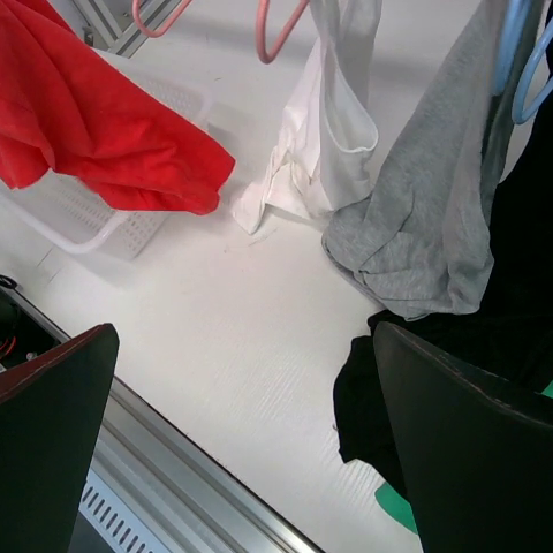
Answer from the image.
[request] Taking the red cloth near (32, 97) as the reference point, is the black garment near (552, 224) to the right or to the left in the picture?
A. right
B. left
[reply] A. right
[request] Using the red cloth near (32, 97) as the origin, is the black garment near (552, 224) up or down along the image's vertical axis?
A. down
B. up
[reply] A. down
